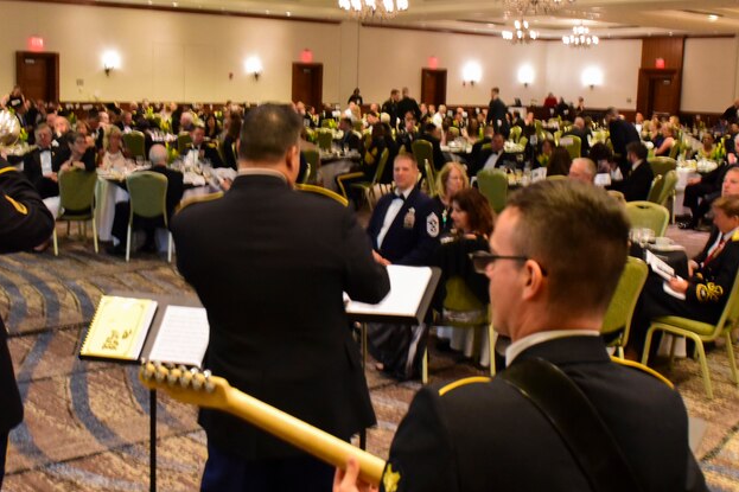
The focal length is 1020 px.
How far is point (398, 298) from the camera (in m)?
3.391
